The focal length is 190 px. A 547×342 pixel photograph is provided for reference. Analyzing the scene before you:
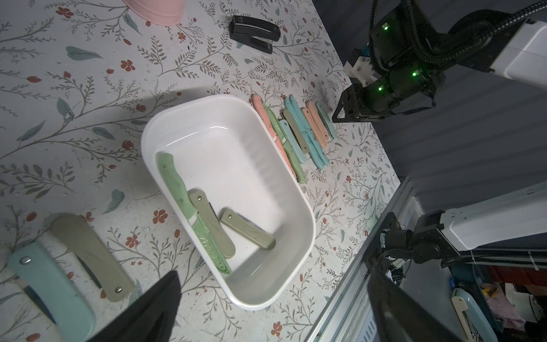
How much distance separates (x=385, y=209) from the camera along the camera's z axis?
552 mm

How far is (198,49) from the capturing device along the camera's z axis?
340 mm

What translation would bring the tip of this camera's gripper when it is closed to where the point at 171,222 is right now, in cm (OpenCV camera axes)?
(-13.3, 1.2, 15.3)

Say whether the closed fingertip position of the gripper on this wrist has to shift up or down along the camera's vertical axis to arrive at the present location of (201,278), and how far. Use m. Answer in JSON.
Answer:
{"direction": "down", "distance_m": 0.081}

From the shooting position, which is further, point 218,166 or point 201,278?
point 218,166

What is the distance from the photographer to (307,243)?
28.9 centimetres

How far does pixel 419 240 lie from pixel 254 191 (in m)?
0.369

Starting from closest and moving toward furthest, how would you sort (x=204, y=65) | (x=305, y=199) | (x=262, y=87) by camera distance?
(x=305, y=199) < (x=204, y=65) < (x=262, y=87)

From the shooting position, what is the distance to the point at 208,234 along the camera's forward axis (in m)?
0.259

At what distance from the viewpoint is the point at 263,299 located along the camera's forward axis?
0.763ft

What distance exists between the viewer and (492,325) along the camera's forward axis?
0.608 metres

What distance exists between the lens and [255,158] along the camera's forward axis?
0.326 meters

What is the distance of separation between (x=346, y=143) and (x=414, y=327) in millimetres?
502

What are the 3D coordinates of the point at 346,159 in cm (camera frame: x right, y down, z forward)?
(19.3, -2.8, 50.8)

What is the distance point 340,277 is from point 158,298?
389 mm

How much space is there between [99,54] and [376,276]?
373mm

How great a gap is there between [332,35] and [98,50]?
27.46 inches

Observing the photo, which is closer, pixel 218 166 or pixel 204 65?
pixel 218 166

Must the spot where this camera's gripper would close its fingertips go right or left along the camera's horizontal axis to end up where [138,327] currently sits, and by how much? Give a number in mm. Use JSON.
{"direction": "left", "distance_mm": 47}

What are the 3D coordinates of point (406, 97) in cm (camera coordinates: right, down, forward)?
(23.2, -12.0, 33.4)

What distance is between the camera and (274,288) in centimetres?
24.5

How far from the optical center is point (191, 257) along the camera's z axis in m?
0.251

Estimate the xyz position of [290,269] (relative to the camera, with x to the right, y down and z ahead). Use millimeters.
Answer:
(23, 127, 264)

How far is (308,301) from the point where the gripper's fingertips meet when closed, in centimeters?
29.2

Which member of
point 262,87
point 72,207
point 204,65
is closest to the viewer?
point 72,207

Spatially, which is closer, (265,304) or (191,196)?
(265,304)
